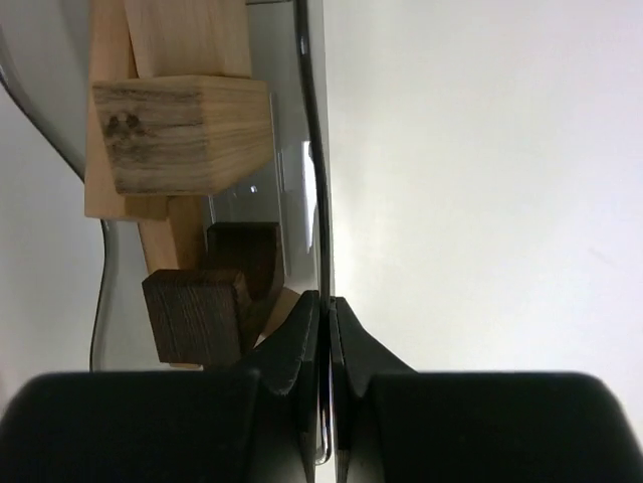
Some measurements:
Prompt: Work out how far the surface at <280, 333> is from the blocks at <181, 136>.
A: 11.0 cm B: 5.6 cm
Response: B

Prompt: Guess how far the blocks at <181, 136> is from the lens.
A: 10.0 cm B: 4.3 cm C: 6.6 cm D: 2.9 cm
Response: A

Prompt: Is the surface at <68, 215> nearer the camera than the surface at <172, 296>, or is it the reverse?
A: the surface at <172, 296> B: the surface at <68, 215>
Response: A

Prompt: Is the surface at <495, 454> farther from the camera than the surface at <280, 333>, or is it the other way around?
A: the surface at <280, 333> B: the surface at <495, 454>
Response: A

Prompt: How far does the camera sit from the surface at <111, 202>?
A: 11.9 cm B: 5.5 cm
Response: A

